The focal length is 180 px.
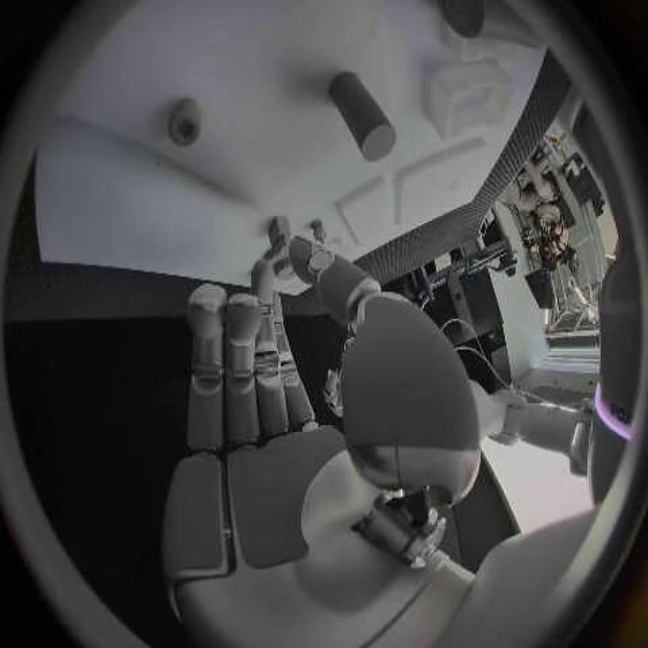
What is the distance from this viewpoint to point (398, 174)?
0.482ft

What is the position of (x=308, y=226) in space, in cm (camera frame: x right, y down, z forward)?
(-1.2, -8.3, 18.4)

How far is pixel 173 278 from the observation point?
0.160 m

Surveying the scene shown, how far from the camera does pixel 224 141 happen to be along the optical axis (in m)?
0.068

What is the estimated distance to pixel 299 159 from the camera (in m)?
0.101

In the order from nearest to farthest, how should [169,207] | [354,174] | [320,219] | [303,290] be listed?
[169,207] → [354,174] → [320,219] → [303,290]

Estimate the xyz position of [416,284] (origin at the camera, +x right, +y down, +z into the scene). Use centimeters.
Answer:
(73.6, -23.3, 125.5)

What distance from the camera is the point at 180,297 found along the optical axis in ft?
0.650

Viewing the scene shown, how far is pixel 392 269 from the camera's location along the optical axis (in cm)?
50.8

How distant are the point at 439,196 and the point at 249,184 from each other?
237mm

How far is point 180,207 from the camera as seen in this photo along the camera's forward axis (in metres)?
0.094

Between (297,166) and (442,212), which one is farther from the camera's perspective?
(442,212)

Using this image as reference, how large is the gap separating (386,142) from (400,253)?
377mm

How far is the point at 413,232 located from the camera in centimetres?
30.4

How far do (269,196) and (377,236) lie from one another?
0.616 feet

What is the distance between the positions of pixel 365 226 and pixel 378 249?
0.422 ft

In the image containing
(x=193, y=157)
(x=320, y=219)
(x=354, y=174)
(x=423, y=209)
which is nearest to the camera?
(x=193, y=157)

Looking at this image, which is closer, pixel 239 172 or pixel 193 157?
pixel 193 157

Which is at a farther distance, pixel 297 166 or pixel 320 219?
pixel 320 219

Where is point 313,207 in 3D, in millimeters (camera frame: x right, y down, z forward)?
(-5, -88, 159)

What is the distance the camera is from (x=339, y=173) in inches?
5.09

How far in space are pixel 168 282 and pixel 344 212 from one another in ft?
0.668

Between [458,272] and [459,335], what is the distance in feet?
1.051
